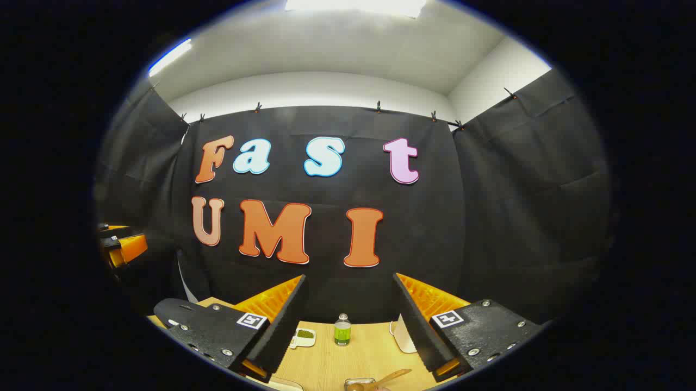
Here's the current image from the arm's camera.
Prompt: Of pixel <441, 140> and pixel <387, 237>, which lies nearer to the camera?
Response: Pixel <387, 237>

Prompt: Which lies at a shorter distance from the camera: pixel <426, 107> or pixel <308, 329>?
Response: Pixel <308, 329>

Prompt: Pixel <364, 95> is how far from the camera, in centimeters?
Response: 155.6 centimeters

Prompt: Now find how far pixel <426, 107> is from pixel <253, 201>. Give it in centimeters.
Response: 211.3 centimeters

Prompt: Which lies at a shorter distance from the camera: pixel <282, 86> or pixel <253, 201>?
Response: Pixel <253, 201>

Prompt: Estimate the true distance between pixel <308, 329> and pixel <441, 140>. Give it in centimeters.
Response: 138.6 centimeters

